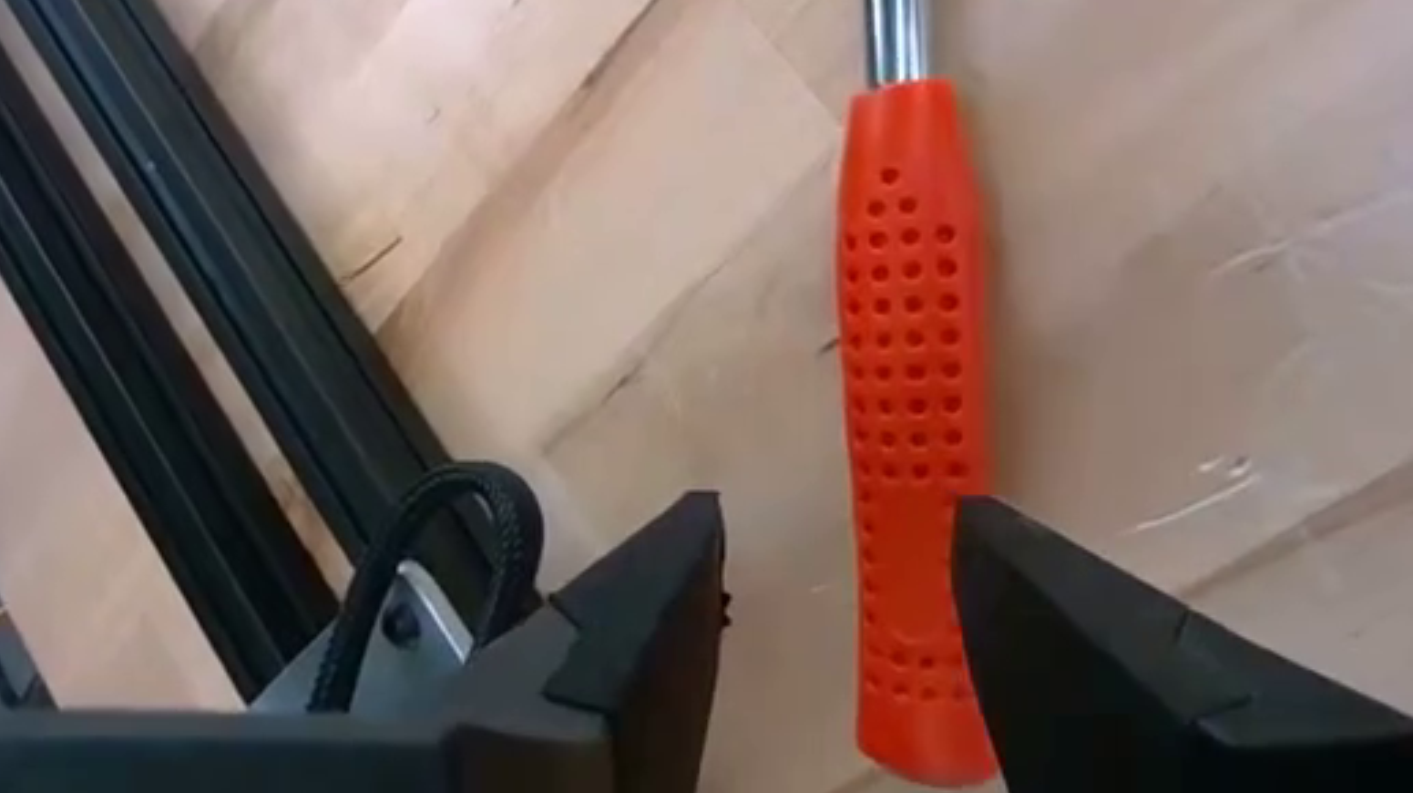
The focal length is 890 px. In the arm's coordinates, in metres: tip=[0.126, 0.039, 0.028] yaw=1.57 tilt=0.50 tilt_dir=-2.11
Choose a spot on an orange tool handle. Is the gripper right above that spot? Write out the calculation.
Orange tool handle: at (922, 403)
Spot straight below the gripper: (891, 494)
Gap right in the image ~ 0.004 m
Gap up in the image ~ 0.014 m
Image right, in the arm's axes = (cos(yaw), sin(yaw)) = (cos(1.57), sin(1.57)) = (0.001, 1.000)
Image up, in the arm's axes = (-sin(yaw), cos(yaw)) = (-1.000, 0.001)
Move = gap right * image right + gap up * image up = 0.004 * (0.001, 1.000) + 0.014 * (-1.000, 0.001) = (-0.014, 0.004) m
Goal = tip + move = (0.126, 0.039) + (-0.014, 0.004) = (0.112, 0.043) m
Length of the move = sqrt((-0.014)**2 + 0.004**2) = 0.015 m
Lined up (within 0.02 m)? 0.015 < 0.02, so yes
